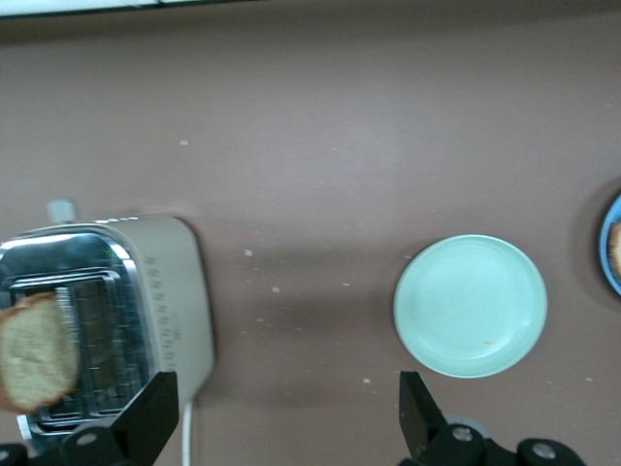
Operator: Is the pale green plate located at [471, 304] nearer to the camera than the toaster located at [174, 291], or the other way round? Answer in JSON.
Robot: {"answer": "toaster"}
Operator: From the camera, how far is point [61, 167]? Measure in centimeters. Answer in JSON.
Robot: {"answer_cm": 54.5}
Operator: Looking at this photo, what's the depth of point [142, 93]? Measure in centimeters. Answer in JSON.
Robot: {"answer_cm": 52.5}
